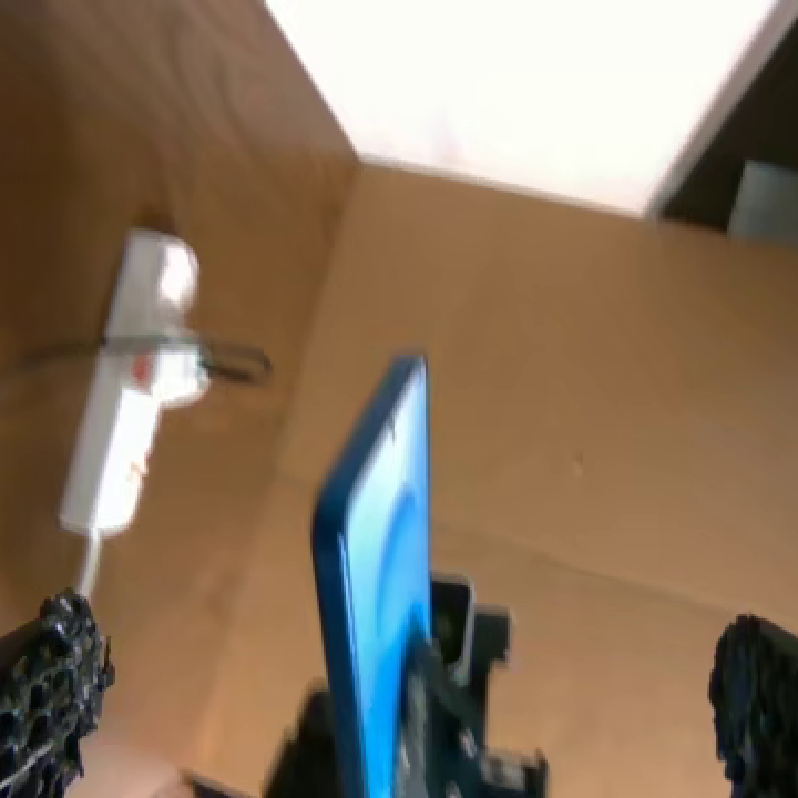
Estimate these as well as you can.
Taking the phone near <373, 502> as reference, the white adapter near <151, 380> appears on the left side in the photo.
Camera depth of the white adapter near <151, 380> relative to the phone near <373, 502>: farther.
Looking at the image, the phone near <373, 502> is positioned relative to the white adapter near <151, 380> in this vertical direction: down.
